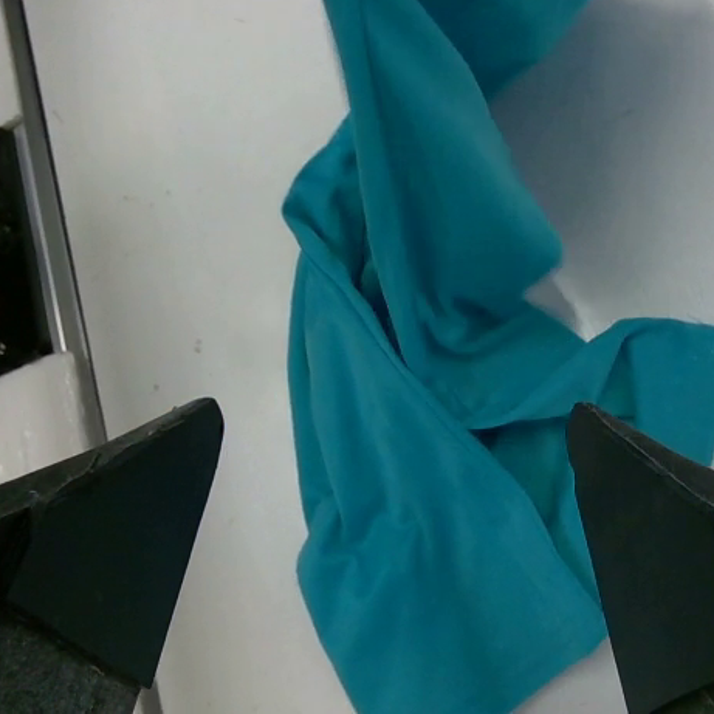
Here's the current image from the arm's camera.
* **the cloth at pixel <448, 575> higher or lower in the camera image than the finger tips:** lower
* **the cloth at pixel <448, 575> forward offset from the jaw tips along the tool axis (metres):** 0.022
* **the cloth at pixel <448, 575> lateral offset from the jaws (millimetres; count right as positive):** 22
